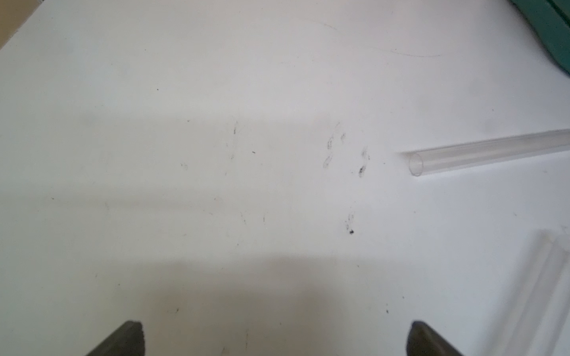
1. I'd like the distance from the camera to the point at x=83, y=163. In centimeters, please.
Approx. 17.9 cm
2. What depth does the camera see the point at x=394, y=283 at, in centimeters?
Approx. 14.7 cm
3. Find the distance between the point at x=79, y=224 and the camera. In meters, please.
Approx. 0.155 m
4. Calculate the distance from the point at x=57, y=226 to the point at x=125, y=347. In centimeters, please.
Approx. 11.6 cm
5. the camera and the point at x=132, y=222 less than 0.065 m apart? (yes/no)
No
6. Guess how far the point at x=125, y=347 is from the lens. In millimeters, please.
Approx. 80 mm
